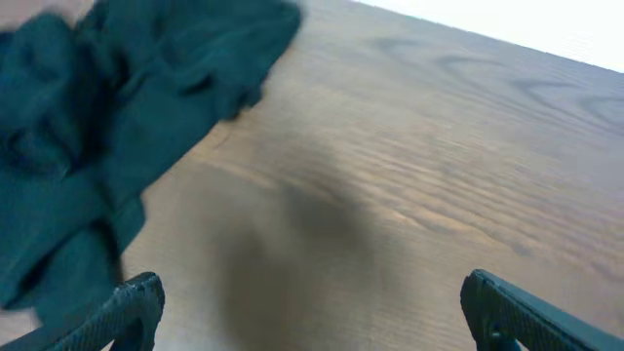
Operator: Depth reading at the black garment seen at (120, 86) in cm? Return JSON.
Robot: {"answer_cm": 28.6}
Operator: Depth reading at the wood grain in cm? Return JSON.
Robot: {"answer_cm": 32.9}
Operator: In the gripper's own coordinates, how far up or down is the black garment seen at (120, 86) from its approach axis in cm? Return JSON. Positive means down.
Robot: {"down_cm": -2.0}
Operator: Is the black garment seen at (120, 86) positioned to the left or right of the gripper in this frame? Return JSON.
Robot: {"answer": "left"}
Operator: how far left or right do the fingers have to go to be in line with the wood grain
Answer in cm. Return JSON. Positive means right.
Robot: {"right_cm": 10.9}
